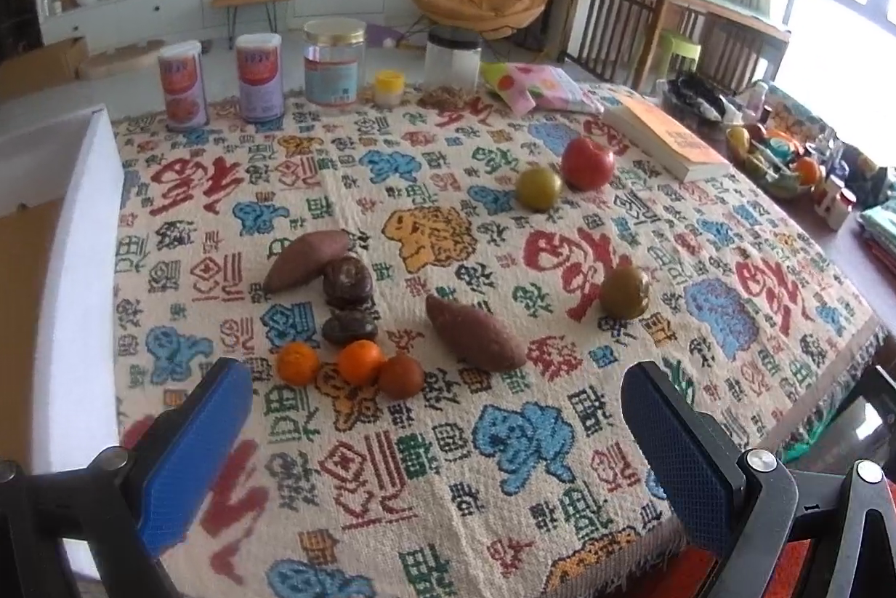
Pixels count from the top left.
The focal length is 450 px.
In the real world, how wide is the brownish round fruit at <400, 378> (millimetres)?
32mm

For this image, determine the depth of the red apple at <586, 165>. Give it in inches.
20.5in

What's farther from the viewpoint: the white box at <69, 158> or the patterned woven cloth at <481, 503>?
the white box

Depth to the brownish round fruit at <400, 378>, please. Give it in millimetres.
299mm

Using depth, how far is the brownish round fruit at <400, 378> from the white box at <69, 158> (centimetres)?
45.0cm

